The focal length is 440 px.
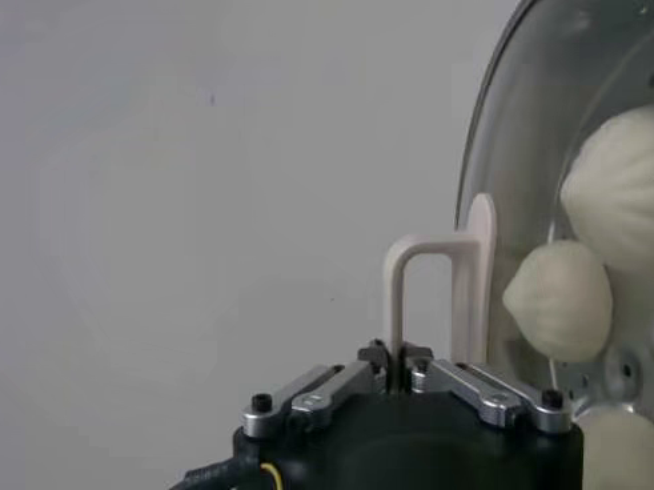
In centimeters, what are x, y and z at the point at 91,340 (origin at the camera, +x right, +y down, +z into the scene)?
(-28.0, 11.4, 54.8)

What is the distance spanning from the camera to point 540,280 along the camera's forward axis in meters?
0.251

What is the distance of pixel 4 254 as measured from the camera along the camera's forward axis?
0.537m

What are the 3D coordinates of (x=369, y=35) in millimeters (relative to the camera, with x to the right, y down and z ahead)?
(47, -230, 478)

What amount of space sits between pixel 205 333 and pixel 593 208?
44.9 cm

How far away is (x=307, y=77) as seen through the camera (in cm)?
48.8

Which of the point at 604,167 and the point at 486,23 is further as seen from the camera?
the point at 486,23

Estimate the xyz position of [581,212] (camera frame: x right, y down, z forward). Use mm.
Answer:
(137, -18, 223)

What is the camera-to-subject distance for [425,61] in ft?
1.573

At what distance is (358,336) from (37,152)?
16.42 inches

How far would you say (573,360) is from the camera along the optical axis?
0.248 metres

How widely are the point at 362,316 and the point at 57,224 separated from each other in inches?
14.39

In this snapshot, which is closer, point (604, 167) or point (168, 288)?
point (604, 167)

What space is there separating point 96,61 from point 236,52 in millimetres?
151

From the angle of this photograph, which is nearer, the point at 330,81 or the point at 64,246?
the point at 330,81

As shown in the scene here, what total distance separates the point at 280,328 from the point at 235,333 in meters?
0.054

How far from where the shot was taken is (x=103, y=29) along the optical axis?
49.1cm

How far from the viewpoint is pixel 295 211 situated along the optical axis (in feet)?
1.675

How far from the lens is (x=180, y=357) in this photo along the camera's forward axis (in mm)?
544

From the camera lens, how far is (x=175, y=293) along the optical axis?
0.532 meters

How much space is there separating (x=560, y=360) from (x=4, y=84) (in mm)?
602

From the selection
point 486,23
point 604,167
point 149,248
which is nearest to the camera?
point 604,167

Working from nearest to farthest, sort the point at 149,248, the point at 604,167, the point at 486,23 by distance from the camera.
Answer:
1. the point at 604,167
2. the point at 486,23
3. the point at 149,248
